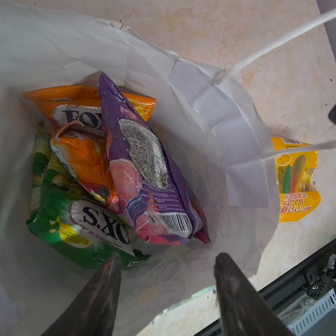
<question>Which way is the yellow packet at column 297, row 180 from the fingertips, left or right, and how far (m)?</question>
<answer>Right: 0.279 m</answer>
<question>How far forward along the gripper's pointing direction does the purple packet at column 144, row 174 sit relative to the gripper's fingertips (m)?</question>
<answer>0.061 m</answer>
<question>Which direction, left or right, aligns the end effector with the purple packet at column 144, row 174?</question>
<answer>Left</answer>
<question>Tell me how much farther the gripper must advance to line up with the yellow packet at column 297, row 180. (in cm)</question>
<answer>27.1 cm</answer>
